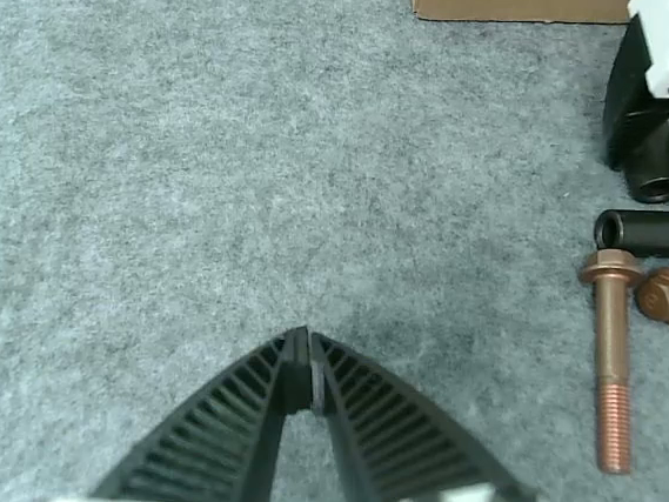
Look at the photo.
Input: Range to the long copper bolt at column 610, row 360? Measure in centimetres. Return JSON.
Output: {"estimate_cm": 17.6}
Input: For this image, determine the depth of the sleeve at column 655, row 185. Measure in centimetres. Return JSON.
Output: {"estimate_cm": 20.6}
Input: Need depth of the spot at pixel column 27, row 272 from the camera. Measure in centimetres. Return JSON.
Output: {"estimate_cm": 18.7}
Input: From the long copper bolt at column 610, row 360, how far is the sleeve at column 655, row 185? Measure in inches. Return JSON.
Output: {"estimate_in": 3.0}
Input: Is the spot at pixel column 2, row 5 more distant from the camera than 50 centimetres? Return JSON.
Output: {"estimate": false}
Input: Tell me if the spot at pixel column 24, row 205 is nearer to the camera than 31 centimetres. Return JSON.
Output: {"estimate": true}
